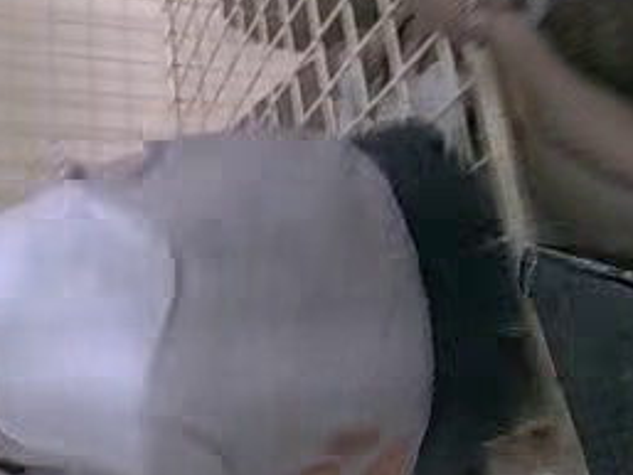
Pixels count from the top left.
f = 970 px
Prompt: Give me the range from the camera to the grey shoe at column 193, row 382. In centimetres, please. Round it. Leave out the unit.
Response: 10

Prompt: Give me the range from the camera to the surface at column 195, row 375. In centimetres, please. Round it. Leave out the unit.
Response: 10

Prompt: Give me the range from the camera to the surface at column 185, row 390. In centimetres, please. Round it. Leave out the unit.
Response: 10

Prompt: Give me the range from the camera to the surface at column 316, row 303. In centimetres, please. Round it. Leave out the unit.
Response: 10

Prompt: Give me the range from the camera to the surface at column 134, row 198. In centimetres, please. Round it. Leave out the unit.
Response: 10

